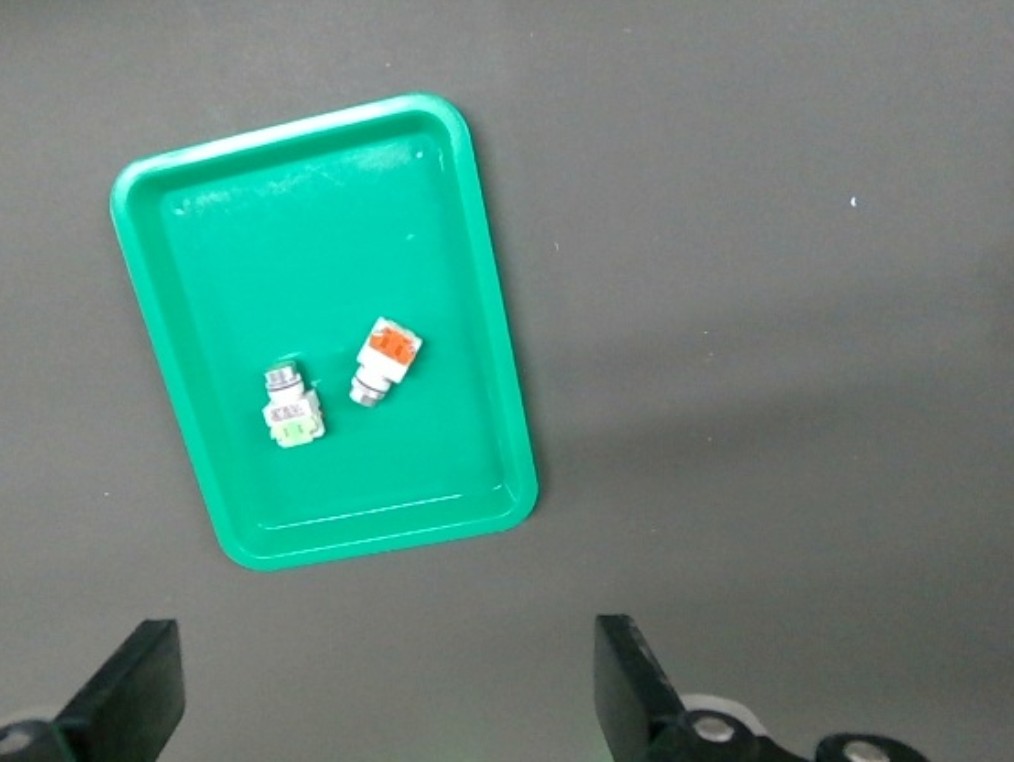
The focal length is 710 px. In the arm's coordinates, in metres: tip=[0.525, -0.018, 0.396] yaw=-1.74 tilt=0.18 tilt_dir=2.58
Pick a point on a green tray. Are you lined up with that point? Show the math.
Green tray: at (269, 240)
Spot straight below the gripper: (456, 348)
Gap right in the picture: about -0.140 m
Gap up in the picture: about 0.084 m
Picture right, in the arm's axes = (cos(yaw), sin(yaw)) = (cos(-1.74), sin(-1.74)) = (-0.168, -0.986)
Picture up, in the arm's axes = (-sin(yaw), cos(yaw)) = (0.986, -0.168)
Move = gap right * picture right + gap up * picture up = -0.140 * (-0.168, -0.986) + 0.084 * (0.986, -0.168) = (0.106, 0.124) m
New position = tip + move = (0.525, -0.018) + (0.106, 0.124) = (0.631, 0.106) m
Distance to move = sqrt(0.106^2 + 0.124^2) = 0.163 m
Lined up (within 0.02 m)? 0.163 >= 0.02, so no
